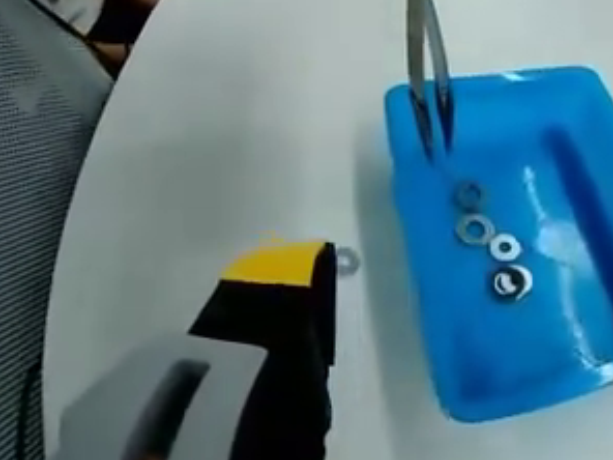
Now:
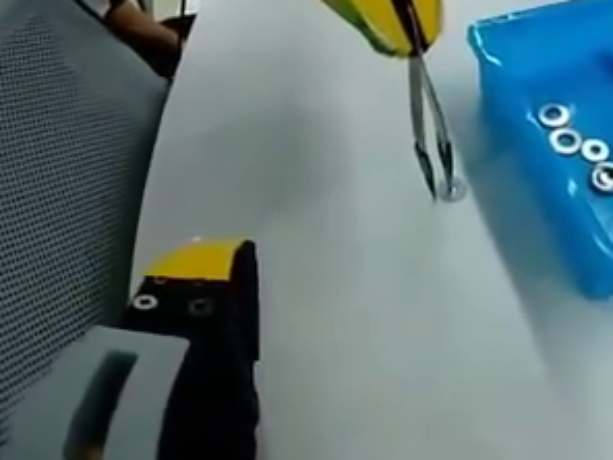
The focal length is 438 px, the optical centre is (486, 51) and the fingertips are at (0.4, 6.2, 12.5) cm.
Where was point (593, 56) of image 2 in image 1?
[534, 132]
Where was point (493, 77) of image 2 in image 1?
[405, 154]
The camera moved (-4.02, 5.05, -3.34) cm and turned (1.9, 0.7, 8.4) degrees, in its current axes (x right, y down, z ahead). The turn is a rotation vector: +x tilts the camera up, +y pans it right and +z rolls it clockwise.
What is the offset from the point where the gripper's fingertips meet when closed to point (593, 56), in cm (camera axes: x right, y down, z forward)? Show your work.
Same point in image 1: (534, 132)
Lens distortion: small
With the camera's turn undone = (534, 132) rotated by (-1.9, -0.7, -8.4) degrees = (541, 139)
Parallax in y = 139 − 56 = 83 px
Pixels from centre = 139 − 51 = 88 px
Depth = (focal length × move down − pixels from centre × move ahead) ÷ parallax = (438 × 5.05 − 88 × (-3.34)) ÷ 83 = (2211.9 − (-293.92)) ÷ 83 = 2505.82 ÷ 83 = 30.2 cm
Right of the camera ≈ 7.5 cm
Down from the camera ≈ 0.4 cm
Offset = (right, down, depth) − fingertips = (7.5, 0.4, 30.2) − (0.4, 6.2, 12.5) = (7.1, -5.8, 17.7) cm
Is that point where the fingertips would close? no
